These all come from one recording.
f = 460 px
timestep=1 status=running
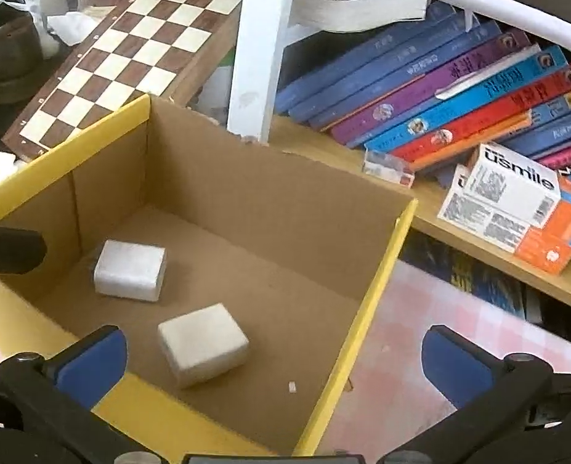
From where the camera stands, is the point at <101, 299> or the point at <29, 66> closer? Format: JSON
{"value": "point at <101, 299>"}
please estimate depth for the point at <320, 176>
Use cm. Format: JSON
{"value_cm": 33.6}
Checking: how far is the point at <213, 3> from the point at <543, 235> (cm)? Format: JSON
{"value_cm": 41.3}
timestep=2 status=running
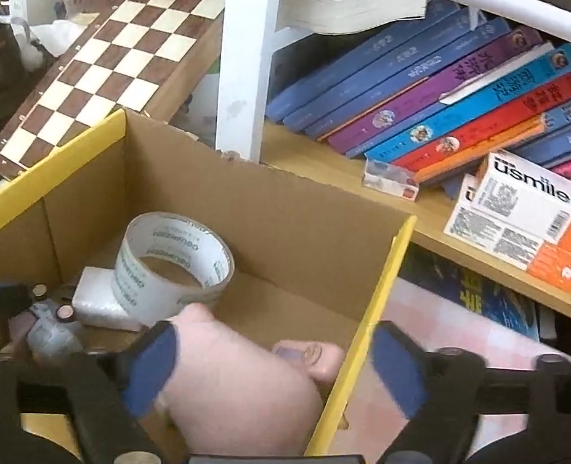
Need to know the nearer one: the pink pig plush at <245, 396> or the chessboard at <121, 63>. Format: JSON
{"value": "pink pig plush"}
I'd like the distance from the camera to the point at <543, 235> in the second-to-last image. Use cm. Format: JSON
{"value_cm": 38.9}
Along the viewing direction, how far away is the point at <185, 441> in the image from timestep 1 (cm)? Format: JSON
{"value_cm": 19.6}
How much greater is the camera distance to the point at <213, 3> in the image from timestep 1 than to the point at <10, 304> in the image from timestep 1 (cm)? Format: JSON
{"value_cm": 24.6}
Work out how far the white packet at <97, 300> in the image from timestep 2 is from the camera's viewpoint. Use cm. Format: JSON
{"value_cm": 30.7}
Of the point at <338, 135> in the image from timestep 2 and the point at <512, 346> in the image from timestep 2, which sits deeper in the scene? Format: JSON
{"value": "point at <338, 135> in the image from timestep 2"}
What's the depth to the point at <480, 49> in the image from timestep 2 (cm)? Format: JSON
{"value_cm": 35.0}
